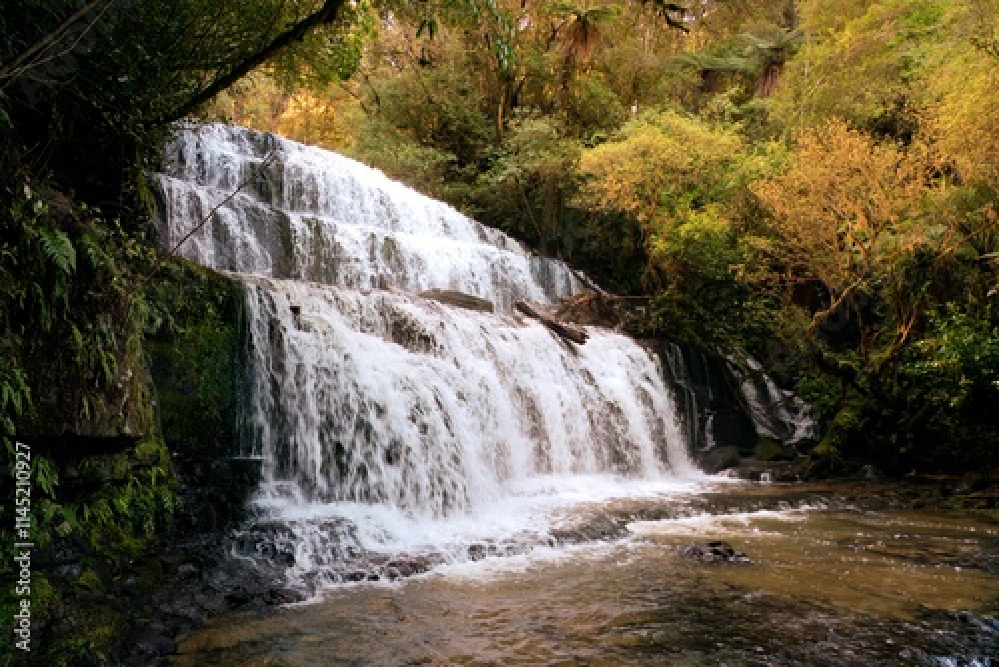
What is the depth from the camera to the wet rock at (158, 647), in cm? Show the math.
Edges: (135, 648), (175, 643)
True size across the view ≈ 27.4 cm
Size in pixels = √((175 - 135)² + (648 - 643)²) = 40 px
Focal length ≈ 670 px
Depth = focal length · true size / size in pixels = 670 · 27.4 / 40 = 458.9 cm
